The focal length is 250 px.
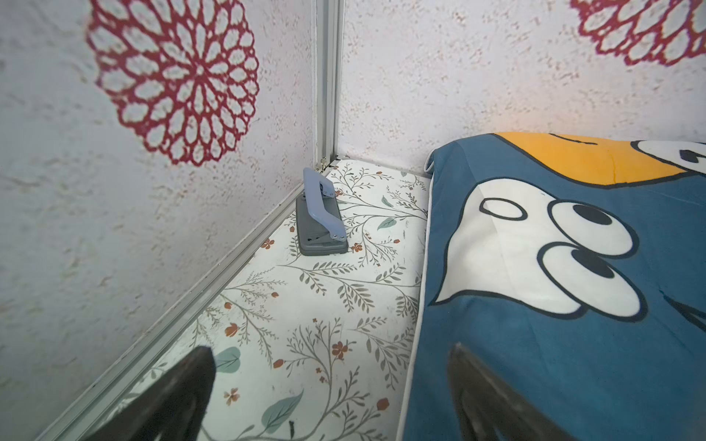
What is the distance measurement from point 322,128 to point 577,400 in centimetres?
45.8

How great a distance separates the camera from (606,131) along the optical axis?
32.8 centimetres

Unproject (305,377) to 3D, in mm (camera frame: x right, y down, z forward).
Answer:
(-28, 118, 194)

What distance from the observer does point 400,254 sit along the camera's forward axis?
29.2cm

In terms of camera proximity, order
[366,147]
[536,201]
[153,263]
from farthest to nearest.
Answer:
[366,147] → [153,263] → [536,201]

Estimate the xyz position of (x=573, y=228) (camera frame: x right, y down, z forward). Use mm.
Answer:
(191, 7, 201)

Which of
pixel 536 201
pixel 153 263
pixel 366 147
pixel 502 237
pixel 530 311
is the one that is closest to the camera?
pixel 530 311

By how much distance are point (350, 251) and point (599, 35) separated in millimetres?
381

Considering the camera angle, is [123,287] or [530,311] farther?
[123,287]

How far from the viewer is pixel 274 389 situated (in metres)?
0.188

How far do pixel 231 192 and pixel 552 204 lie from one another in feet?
1.150

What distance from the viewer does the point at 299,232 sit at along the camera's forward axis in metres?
0.299

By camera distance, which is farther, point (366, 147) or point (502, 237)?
point (366, 147)

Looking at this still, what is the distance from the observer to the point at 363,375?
7.74 inches

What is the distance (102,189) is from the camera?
0.647ft

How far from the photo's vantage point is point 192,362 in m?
0.081

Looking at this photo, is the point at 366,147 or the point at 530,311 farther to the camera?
the point at 366,147

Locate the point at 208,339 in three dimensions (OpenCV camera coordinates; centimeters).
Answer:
(-11.5, 9.9, 21.5)

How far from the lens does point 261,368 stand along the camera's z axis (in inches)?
7.83

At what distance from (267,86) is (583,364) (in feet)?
1.255

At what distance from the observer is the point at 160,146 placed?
0.227 m

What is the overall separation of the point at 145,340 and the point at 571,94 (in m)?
0.594

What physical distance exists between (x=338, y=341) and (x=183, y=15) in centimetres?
29.7
